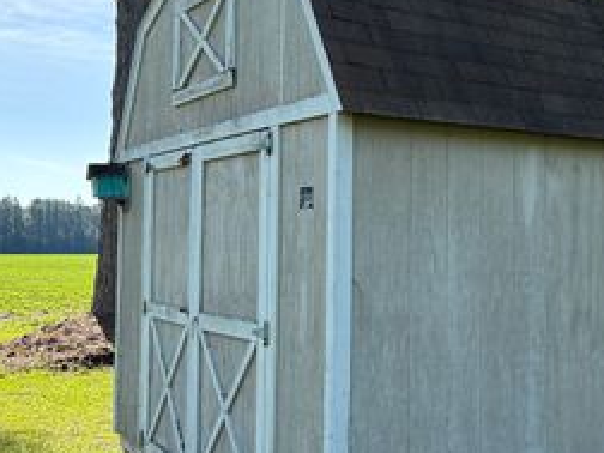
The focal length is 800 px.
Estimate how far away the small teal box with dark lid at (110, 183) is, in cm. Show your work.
Endpoints: (87, 178), (129, 178)
True size ~ 30.4 cm
Size in pixels = 129 - 87 = 42 px
Depth = focal length * true size / size in pixels = 800 * 30.4 / 42 = 579.0 cm
